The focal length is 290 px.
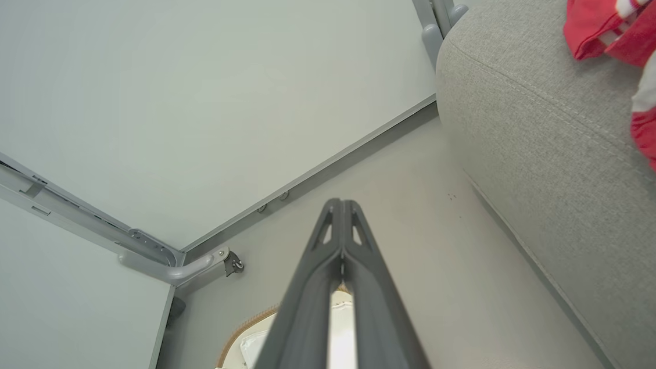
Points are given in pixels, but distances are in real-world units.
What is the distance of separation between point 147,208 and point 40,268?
0.272m

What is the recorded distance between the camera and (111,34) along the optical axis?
533 millimetres

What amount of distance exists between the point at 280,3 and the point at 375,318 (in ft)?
2.041

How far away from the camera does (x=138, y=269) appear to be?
0.767m

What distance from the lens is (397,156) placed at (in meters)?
0.757

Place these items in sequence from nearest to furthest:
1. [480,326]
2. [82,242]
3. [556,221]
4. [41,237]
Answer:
[556,221] → [480,326] → [41,237] → [82,242]

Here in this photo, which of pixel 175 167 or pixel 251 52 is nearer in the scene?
pixel 251 52

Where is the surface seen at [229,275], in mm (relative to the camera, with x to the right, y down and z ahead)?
(-292, 272, 851)

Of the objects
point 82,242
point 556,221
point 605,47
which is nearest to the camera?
point 605,47

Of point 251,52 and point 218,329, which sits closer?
point 251,52

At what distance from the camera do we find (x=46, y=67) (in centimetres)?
54.8

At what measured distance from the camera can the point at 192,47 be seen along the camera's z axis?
571mm

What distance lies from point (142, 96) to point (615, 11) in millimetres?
744

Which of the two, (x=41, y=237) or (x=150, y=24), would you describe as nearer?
(x=150, y=24)

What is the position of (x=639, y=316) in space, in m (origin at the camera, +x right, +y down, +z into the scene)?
(0.213, 0.091, 0.180)

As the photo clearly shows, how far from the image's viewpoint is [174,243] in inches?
36.09

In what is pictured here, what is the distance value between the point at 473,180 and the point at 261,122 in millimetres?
486

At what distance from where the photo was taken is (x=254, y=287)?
76.0 cm

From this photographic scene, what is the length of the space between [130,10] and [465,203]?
29.06 inches

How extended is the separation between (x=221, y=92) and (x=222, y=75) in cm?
3.8

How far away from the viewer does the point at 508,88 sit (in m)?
0.262

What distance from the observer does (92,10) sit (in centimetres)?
50.4

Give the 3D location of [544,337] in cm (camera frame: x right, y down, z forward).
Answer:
(30.0, 21.3, 38.0)
